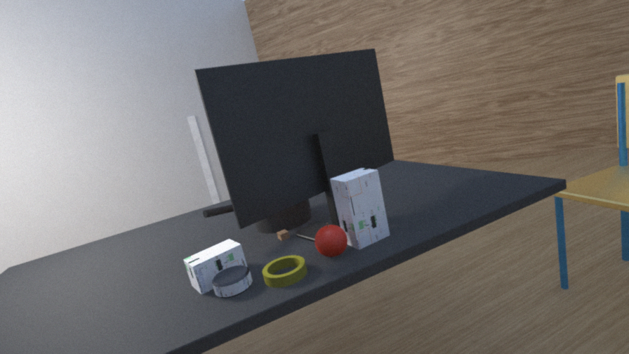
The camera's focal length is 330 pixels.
Can you tell if the can at pixel (232, 282) is more than 40 centimetres away from the camera?
(a) No
(b) Yes
(b) Yes

Which is the far one, the point at (56, 260) or the box at pixel (213, 263)?
(a) the point at (56, 260)
(b) the box at pixel (213, 263)
(a) the point at (56, 260)

Between the box at pixel (213, 263) and the monitor at pixel (294, 129), how far is it?
(a) 222.7 centimetres
(b) 68.9 centimetres
(c) 38.4 centimetres
(d) 123.9 centimetres
(c) 38.4 centimetres

